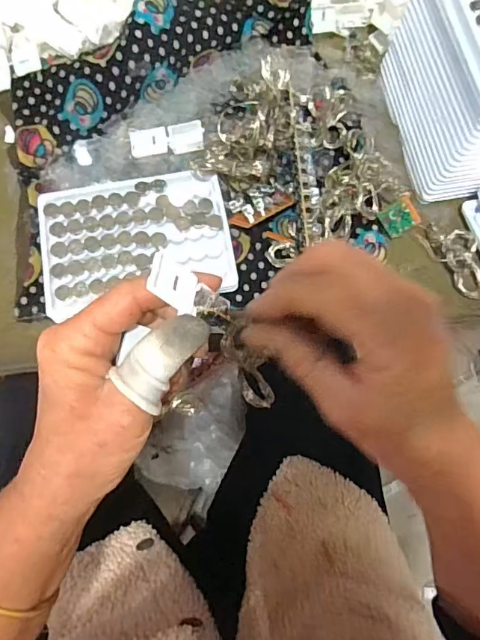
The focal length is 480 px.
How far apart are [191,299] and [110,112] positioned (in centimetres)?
21.1

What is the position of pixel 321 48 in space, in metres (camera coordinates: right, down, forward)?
(0.072, -0.238, 0.421)

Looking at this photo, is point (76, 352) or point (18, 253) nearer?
point (76, 352)

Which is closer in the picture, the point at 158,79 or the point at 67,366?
the point at 67,366

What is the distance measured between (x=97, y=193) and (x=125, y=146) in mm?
53

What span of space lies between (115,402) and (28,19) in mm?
329

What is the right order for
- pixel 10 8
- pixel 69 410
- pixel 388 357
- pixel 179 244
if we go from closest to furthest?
pixel 388 357 < pixel 69 410 < pixel 179 244 < pixel 10 8

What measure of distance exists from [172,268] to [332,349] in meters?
0.08

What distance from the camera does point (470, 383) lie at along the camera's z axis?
1.01 m

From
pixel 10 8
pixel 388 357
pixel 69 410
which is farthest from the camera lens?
pixel 10 8

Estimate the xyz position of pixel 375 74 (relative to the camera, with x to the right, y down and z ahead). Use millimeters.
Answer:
(112, -204, 399)

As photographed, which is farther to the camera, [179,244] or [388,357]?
[179,244]

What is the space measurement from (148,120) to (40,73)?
0.09 metres

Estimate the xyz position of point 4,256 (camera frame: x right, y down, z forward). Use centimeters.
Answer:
(-17.2, -4.6, 35.2)

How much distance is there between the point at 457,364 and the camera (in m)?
1.06

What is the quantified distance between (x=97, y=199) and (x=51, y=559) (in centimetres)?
23.1

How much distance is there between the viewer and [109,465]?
0.23 meters

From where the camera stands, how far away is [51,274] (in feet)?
1.08

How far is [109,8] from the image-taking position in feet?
1.22

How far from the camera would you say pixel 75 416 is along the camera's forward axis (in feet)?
0.72

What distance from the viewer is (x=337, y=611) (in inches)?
14.31

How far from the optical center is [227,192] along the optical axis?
0.36m

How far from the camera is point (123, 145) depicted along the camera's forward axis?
373 millimetres
